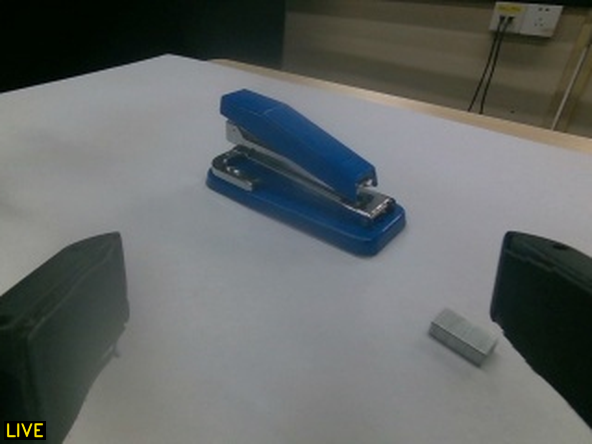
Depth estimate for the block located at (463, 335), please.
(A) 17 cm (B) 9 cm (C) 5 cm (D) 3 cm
(A)
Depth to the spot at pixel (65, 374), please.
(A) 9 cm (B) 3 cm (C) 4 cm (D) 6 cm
(D)
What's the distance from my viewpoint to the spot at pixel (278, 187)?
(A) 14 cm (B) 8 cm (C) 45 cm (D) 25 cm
(D)
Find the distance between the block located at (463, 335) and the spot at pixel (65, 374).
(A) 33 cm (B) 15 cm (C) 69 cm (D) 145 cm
(B)
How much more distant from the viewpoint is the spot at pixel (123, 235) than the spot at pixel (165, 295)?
4 cm
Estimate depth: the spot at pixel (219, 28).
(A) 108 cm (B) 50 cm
(A)
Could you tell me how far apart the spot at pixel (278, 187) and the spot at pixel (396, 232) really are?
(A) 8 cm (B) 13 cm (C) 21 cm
(A)
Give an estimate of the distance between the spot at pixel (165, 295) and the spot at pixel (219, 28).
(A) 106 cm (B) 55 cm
(A)
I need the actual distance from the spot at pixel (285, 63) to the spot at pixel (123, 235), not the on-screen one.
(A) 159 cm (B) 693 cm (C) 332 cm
(A)
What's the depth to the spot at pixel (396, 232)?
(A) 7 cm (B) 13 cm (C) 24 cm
(C)
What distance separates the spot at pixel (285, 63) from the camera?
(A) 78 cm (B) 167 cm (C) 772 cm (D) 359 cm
(B)
